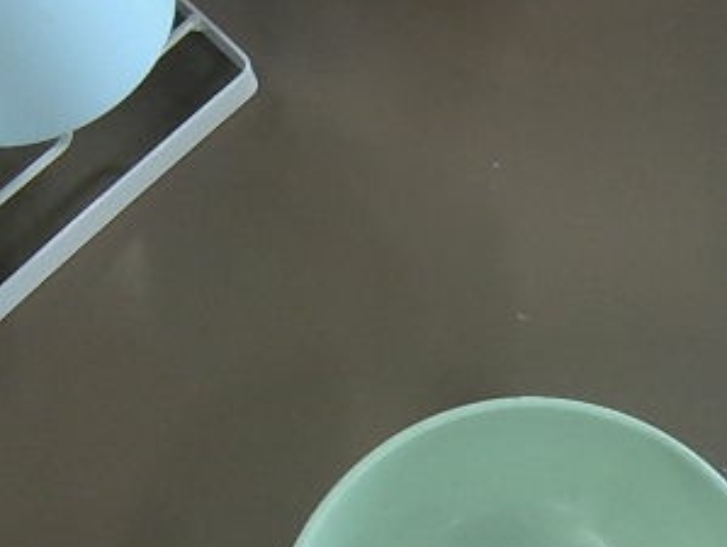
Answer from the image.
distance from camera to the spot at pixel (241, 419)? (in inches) around 14.0 inches
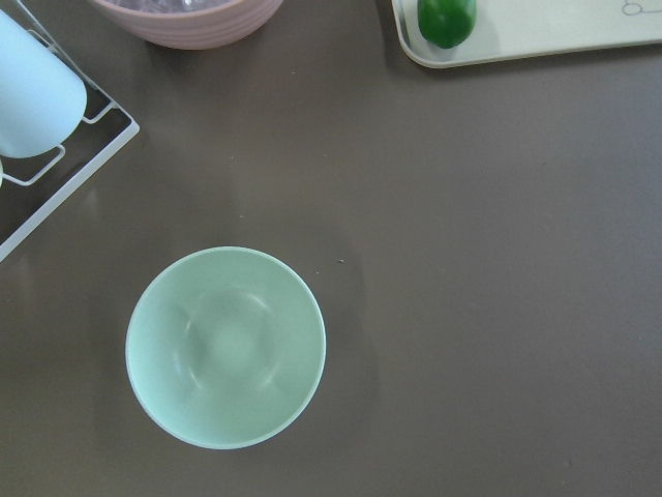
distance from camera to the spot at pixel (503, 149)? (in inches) around 16.5 inches
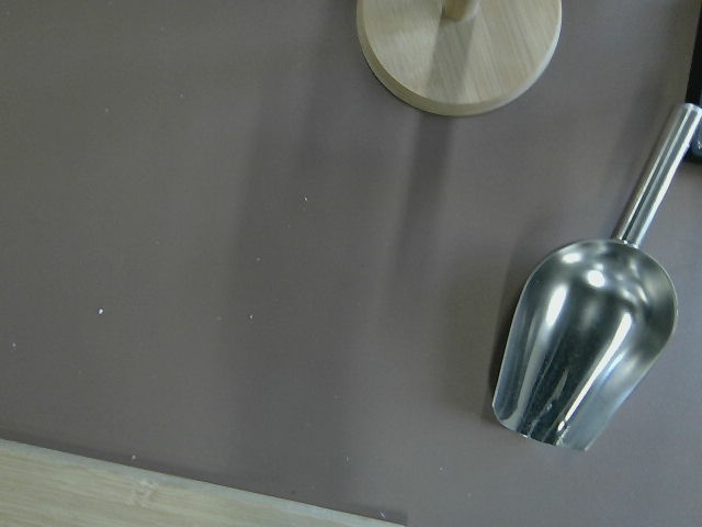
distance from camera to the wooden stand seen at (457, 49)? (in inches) around 14.7 inches
